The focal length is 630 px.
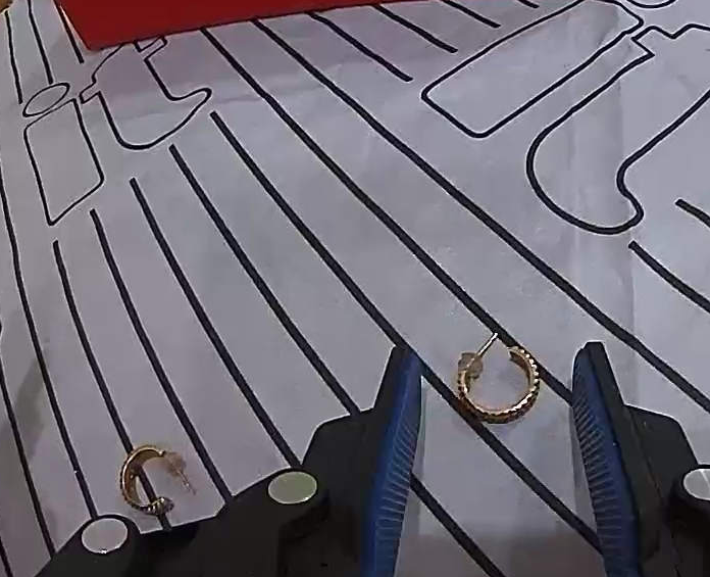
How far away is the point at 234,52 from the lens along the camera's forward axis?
0.234 metres

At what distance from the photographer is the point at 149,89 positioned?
0.787 ft

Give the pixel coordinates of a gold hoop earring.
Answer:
[527, 396]

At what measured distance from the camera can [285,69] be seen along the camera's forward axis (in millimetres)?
216

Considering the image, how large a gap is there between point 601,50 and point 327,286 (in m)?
0.112

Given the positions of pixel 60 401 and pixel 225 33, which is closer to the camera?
pixel 60 401

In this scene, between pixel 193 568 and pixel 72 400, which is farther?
pixel 72 400

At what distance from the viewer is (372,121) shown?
0.620 ft

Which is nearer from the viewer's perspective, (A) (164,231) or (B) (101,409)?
(B) (101,409)

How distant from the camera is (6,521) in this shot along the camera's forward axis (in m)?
0.156

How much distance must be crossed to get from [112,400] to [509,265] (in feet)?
0.371

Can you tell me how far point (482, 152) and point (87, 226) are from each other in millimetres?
136

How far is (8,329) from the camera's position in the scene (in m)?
0.195

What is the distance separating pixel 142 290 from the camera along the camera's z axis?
7.20 inches

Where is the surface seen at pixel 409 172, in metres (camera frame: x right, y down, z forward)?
(0.015, -0.032, 0.174)

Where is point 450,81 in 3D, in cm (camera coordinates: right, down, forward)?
(2.9, -6.4, 18.8)

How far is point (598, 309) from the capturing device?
5.31 inches

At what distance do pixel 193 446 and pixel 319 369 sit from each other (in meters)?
0.038
